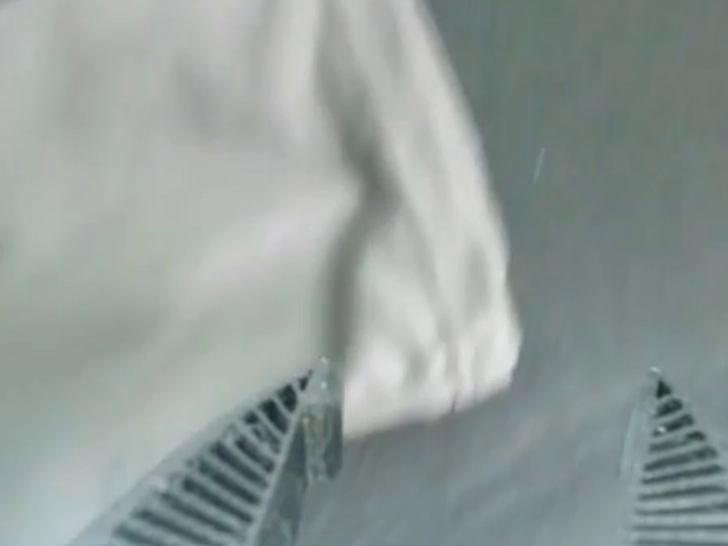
How far does the spot at <446, 239> lie from the point of view of this shot (inches)? Roughly is fine.
=> 9 inches
Where along the depth axis is the spot at <129, 194>, counting from the camera (inches)? Roughly is fine.
=> 9 inches
If you stretched a string from the spot at <179, 408> straight to the spot at <587, 541>, how long would it be (inches)? Roughly is fine.
=> 5 inches
What depth does the camera see the spot at <242, 294> at (inches)? Roughly is fine.
=> 9 inches
If I drew a straight line from the spot at <202, 225> to the spot at <446, 239>, how long would it be (inches)? Roughly is fine.
=> 3 inches
What depth does the camera see the spot at <202, 225> at (inches)? Roughly is fine.
=> 9 inches
distance camera the spot at <179, 408>
(Unit: inches) Roughly is fine.
=> 9 inches
